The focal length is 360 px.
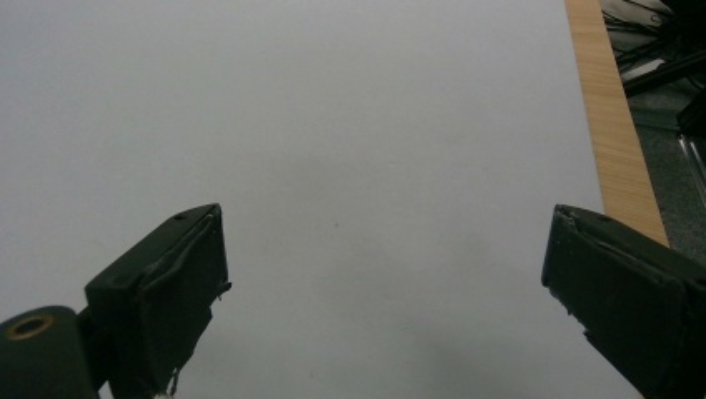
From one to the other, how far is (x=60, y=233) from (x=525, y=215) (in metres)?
0.209

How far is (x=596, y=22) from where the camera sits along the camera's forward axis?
29.6 cm

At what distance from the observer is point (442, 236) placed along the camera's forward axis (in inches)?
6.18

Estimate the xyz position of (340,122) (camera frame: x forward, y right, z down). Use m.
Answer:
(0.197, -0.006, -0.042)

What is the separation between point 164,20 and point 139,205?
17.2cm

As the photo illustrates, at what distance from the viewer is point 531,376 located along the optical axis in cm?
12.5

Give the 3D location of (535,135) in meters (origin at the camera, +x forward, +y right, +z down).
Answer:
(0.193, 0.098, -0.034)

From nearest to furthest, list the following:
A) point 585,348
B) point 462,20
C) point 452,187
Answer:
1. point 585,348
2. point 452,187
3. point 462,20

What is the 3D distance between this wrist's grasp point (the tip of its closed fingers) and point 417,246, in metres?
0.048

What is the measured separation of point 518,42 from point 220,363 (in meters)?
0.256

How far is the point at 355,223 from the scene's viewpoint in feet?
0.526

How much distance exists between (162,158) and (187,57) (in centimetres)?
8.8

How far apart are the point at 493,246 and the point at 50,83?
27.1 centimetres

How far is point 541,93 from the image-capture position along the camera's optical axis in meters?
0.212

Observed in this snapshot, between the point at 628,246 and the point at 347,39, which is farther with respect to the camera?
the point at 347,39

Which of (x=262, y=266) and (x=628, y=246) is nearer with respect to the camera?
(x=628, y=246)

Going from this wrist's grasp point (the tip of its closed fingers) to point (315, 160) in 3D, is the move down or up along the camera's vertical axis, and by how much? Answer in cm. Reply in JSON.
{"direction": "up", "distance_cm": 2.6}

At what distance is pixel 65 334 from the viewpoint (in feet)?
0.180

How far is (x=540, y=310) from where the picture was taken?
13.9 cm

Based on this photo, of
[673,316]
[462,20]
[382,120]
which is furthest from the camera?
[462,20]

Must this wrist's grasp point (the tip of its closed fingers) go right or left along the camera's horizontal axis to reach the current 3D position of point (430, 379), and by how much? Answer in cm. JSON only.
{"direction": "right", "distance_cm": 1.8}

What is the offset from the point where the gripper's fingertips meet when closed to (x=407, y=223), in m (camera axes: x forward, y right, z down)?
(0.048, 0.015, 0.004)

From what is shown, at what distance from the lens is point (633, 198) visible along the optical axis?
0.190m

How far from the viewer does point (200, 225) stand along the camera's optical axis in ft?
0.263

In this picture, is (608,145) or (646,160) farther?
(646,160)

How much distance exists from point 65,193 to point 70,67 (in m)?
0.110

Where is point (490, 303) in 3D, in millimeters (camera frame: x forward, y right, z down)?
(140, 54, 41)
